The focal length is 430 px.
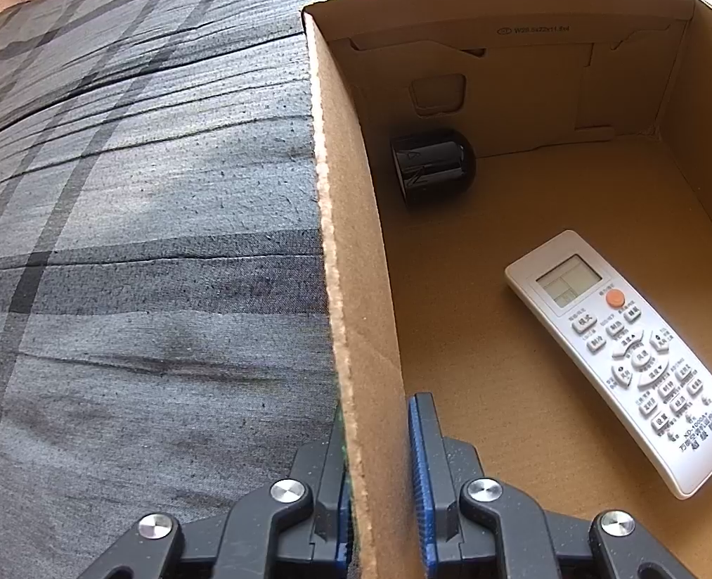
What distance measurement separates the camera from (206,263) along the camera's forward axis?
0.24 meters

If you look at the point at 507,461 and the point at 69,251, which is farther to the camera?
the point at 69,251

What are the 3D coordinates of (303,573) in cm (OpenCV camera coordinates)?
(-1.0, 5.2, 6.7)

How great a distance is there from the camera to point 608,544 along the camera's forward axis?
0.06 meters

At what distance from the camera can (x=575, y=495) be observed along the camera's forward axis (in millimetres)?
150

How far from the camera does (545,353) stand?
18.3 cm

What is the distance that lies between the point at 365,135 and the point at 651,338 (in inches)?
6.81

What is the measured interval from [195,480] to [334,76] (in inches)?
7.29

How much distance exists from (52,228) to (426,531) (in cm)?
35.2

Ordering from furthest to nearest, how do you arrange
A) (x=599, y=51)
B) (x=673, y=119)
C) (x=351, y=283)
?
1. (x=673, y=119)
2. (x=599, y=51)
3. (x=351, y=283)

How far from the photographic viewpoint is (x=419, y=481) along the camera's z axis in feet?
0.28

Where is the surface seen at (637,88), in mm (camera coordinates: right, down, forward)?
(168, -123, 201)

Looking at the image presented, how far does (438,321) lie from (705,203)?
0.18m

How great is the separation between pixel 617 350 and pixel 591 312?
0.02 meters

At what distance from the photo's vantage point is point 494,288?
0.20 meters

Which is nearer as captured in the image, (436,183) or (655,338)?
(655,338)

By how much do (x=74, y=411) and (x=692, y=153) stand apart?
1.308 ft

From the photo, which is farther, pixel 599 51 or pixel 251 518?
pixel 599 51

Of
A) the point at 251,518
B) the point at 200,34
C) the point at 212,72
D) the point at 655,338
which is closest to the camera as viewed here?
the point at 251,518

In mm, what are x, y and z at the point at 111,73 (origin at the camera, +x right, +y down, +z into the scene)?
(-298, -260, 416)

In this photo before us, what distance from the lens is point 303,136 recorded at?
0.28 metres

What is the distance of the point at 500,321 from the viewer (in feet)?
0.64

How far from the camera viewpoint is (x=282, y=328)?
0.21 meters
